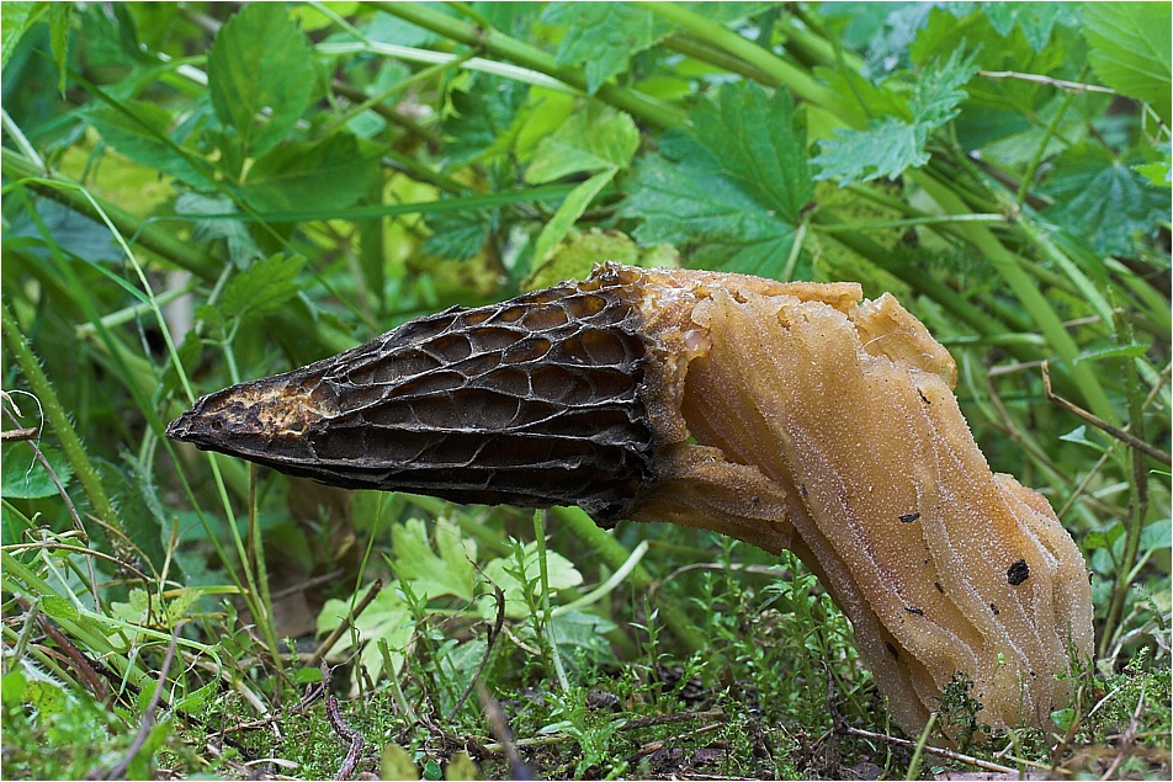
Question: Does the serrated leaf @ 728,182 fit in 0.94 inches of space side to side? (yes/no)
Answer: no

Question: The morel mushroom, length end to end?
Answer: 5.3 inches

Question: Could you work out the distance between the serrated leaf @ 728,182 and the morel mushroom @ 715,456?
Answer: 3.9 inches

